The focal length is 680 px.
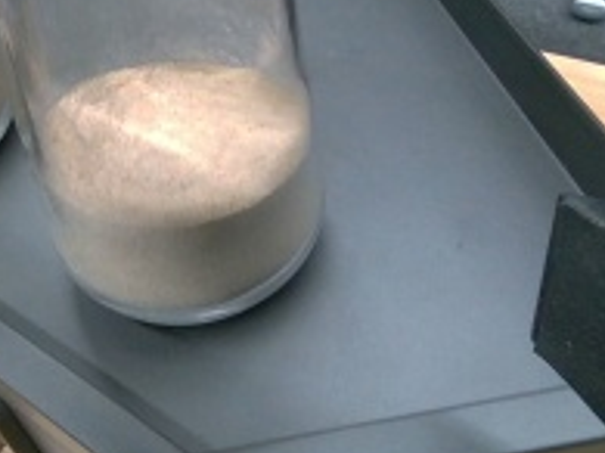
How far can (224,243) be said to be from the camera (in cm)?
15.2

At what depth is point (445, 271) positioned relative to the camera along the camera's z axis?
0.186 meters

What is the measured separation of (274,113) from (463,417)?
0.070 metres

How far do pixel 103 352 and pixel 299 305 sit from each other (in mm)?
52

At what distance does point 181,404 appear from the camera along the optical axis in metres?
0.161

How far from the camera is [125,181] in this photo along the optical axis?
138 millimetres

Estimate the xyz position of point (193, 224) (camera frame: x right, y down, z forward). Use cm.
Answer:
(-2.4, 0.0, 14.6)

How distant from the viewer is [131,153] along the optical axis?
0.135 m

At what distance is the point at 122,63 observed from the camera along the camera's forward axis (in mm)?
126

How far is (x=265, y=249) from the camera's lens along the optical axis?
161mm

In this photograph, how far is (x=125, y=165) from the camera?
0.449 feet

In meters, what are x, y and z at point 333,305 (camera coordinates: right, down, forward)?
(0.007, 0.020, 0.178)

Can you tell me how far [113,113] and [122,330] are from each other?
0.066 metres

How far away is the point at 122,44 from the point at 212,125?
2.5cm

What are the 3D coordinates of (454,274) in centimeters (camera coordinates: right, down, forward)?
(3.8, 1.2, 18.5)

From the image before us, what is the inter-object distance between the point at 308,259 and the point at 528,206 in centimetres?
6.3

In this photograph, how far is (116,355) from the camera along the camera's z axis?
0.554 ft
